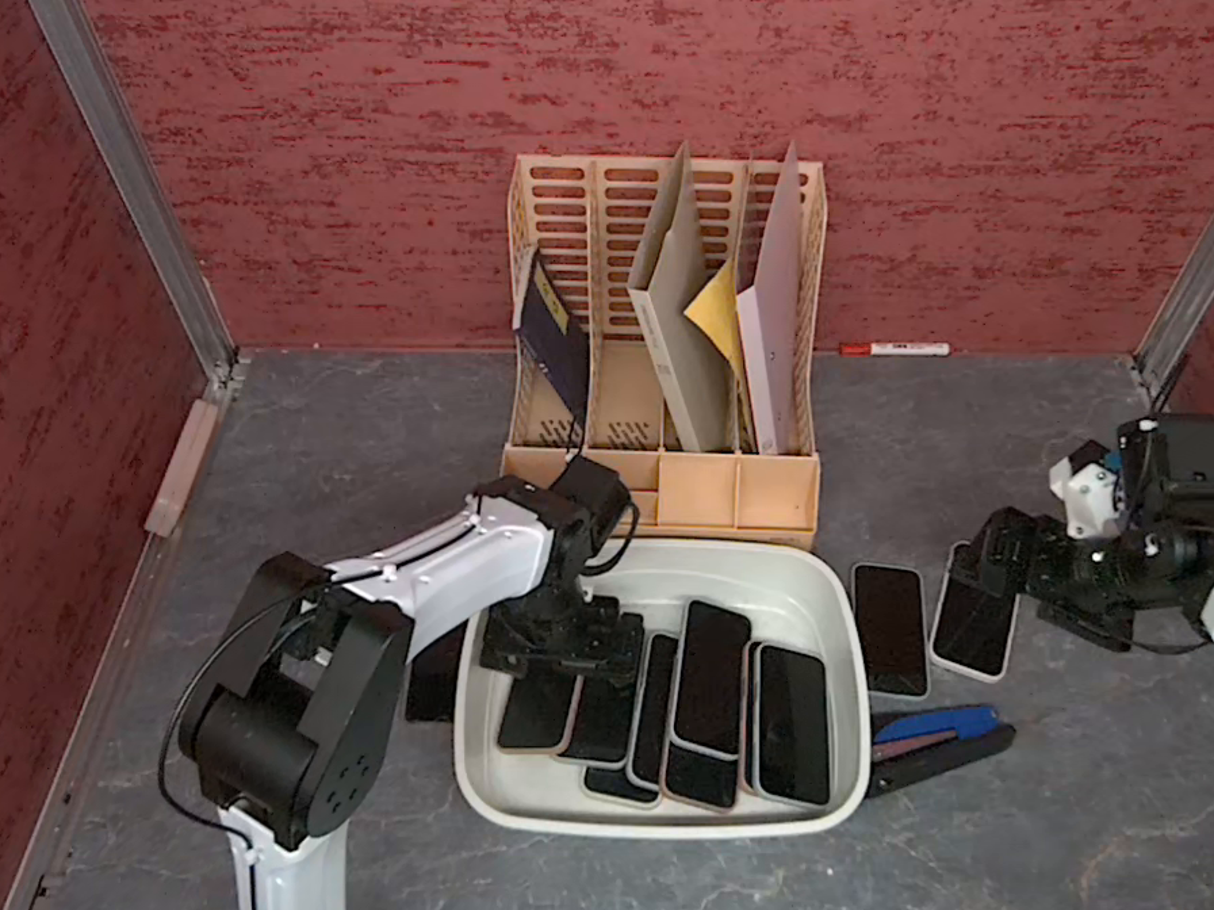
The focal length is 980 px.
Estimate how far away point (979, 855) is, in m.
0.858
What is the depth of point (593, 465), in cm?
81.8
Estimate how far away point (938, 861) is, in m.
0.854
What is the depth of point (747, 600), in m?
1.005
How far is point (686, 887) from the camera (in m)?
0.839
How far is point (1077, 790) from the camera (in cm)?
89.6
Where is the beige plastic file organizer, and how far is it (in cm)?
(670, 485), 104.3 cm
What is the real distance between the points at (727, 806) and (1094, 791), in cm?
34.0
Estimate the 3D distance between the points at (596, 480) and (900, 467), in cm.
46.9
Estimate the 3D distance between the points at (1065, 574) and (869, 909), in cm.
33.7
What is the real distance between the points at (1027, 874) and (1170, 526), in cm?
41.0
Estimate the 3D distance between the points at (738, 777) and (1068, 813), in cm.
30.0
